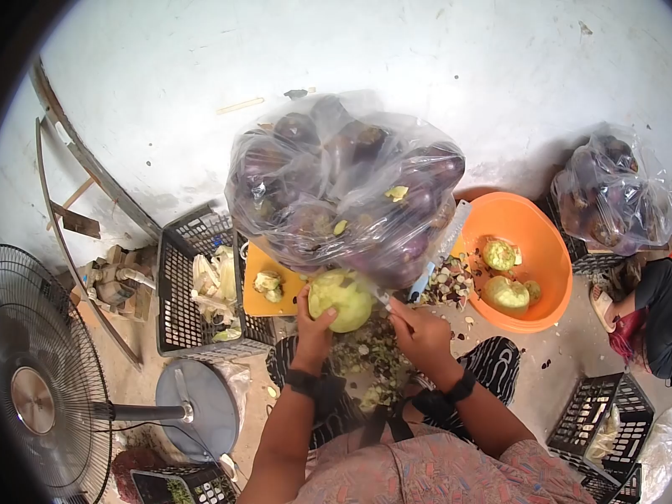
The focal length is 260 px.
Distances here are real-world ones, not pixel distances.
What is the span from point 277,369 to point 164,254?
63.2 centimetres

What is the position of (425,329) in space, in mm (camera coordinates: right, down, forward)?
(119, 104, 322)

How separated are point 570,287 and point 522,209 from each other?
35.4 cm

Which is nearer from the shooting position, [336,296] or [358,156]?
[336,296]

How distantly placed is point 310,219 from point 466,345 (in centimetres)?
68.8

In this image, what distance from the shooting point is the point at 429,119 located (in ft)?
2.095

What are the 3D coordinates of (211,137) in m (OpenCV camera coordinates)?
(-0.379, -0.339, 0.648)

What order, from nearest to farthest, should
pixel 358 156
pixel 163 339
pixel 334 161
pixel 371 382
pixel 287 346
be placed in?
pixel 287 346 → pixel 334 161 → pixel 358 156 → pixel 163 339 → pixel 371 382

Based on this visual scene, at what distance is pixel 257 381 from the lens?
80.2cm

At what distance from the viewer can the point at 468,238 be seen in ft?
2.975

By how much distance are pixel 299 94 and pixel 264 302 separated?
53.6 cm

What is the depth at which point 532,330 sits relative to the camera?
0.586 meters

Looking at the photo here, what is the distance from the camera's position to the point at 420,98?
578mm

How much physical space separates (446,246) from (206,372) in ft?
2.905

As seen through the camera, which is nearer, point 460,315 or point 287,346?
point 287,346

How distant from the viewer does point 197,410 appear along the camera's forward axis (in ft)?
2.275

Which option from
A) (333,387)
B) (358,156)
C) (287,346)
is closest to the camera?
(333,387)

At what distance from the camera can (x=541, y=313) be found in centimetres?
66.6

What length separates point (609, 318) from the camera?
613 mm

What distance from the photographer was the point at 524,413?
1.921ft

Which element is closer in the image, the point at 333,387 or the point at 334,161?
the point at 333,387

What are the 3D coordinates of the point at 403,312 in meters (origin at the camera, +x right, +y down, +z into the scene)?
(0.097, 0.087, 0.359)

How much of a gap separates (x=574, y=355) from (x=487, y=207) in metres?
0.733
